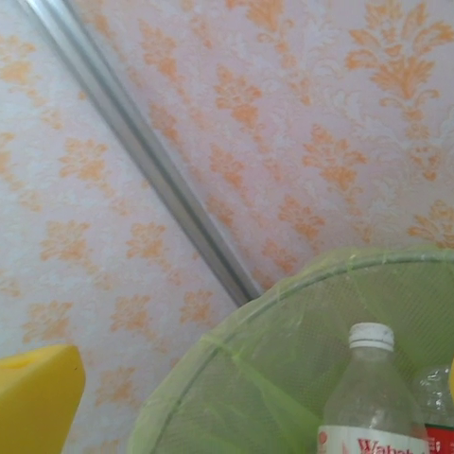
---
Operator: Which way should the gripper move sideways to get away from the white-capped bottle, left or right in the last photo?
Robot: left
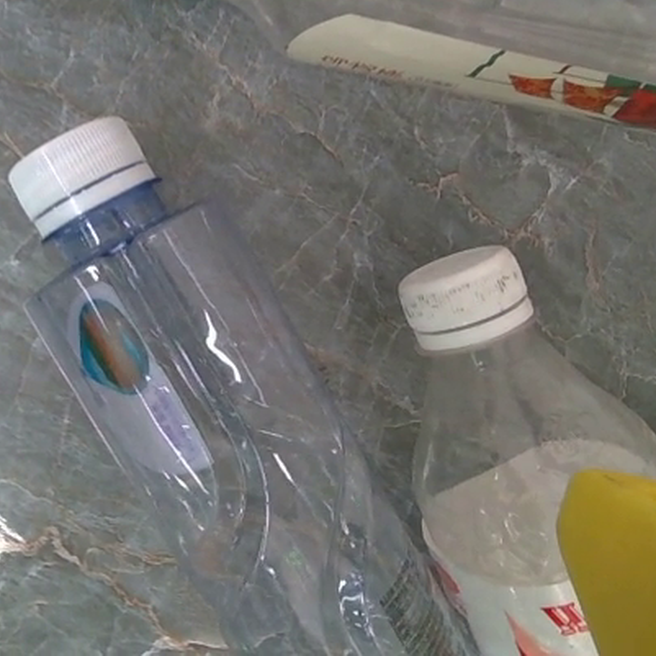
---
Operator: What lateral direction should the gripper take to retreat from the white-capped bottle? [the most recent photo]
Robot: left
